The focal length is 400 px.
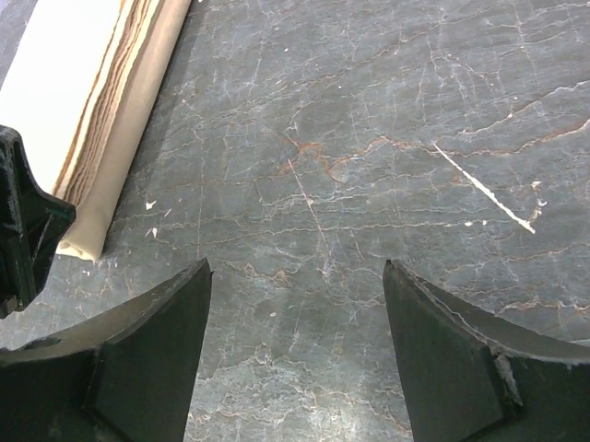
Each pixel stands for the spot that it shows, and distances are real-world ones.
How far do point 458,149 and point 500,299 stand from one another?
0.08 metres

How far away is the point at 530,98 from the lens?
19.6cm

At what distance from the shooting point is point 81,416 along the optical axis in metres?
0.06

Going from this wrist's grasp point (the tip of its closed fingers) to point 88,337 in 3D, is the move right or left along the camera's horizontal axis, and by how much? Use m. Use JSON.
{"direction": "left", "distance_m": 0.040}

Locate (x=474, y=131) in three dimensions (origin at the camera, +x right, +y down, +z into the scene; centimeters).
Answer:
(9.3, -4.7, 20.4)

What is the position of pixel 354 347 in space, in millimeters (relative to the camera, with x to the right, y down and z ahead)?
(30, 63, 198)

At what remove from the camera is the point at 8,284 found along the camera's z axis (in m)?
0.20

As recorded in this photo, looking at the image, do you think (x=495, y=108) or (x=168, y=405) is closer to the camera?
(x=168, y=405)

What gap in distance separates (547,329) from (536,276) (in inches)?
0.87

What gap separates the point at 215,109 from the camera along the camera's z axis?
12.07 inches

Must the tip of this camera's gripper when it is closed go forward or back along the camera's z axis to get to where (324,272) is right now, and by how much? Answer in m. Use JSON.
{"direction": "forward", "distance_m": 0.069}

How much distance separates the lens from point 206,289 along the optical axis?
0.14 metres

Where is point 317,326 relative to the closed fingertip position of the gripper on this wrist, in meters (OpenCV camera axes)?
(0.012, 0.039, 0.061)

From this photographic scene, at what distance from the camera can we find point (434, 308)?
94 mm

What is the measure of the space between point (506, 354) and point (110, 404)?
6.8 cm

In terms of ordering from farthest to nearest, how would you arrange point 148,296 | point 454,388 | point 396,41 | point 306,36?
point 306,36 > point 396,41 > point 148,296 > point 454,388

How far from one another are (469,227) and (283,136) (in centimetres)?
13.2

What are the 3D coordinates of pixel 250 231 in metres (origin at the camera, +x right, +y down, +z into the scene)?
(-0.028, 0.007, 0.252)

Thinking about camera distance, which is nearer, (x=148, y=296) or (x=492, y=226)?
(x=148, y=296)

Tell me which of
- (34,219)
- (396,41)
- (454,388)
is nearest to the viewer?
(454,388)

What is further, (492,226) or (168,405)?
(492,226)

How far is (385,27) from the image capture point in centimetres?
25.4

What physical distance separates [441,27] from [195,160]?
0.19 m

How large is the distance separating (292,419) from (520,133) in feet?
0.60

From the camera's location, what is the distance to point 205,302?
0.458 feet

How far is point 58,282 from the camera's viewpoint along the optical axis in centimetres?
33.1

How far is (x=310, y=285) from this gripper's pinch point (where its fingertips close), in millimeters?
74
